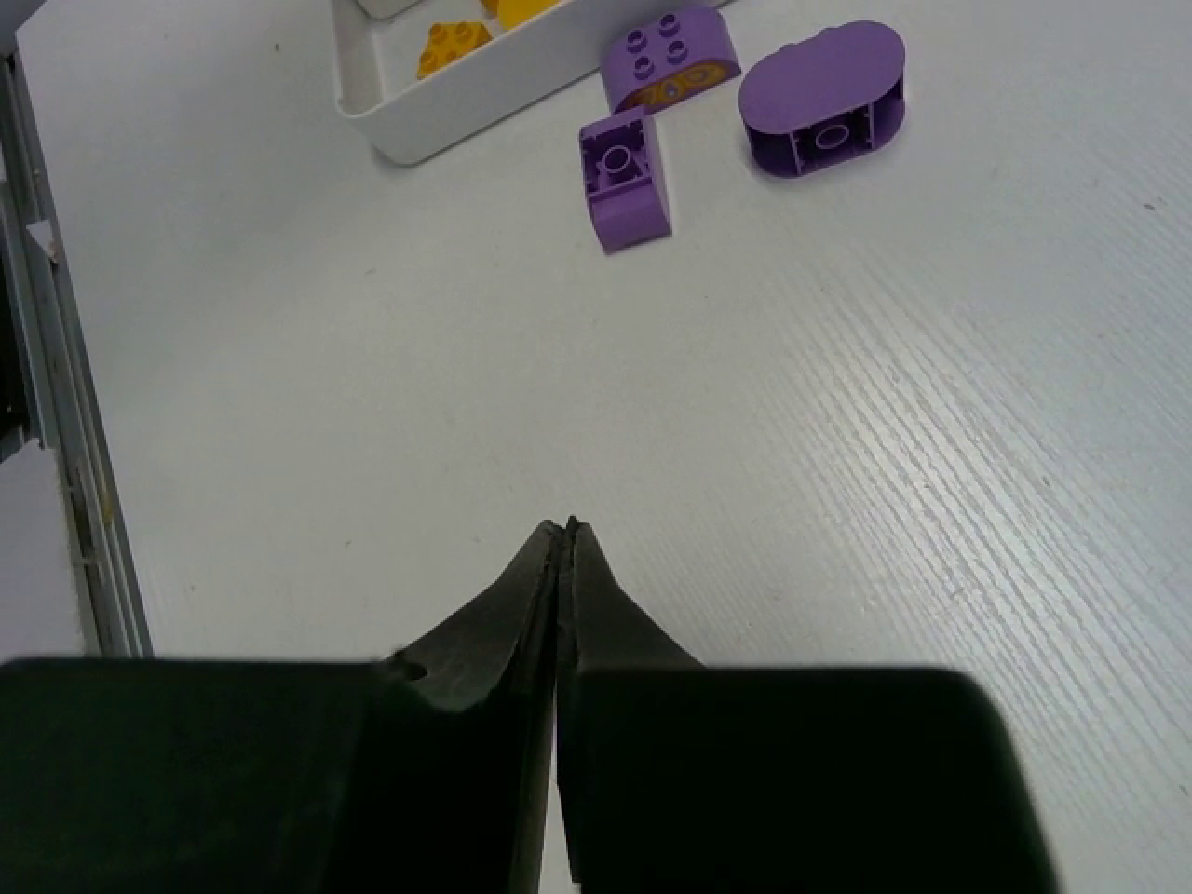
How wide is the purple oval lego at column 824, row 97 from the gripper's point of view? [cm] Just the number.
6.0
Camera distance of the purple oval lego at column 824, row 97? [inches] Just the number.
11.0
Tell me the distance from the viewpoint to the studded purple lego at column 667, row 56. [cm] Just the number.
32.0
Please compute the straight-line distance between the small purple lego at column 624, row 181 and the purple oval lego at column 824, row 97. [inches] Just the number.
3.3
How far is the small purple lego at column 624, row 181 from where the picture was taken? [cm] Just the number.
31.2
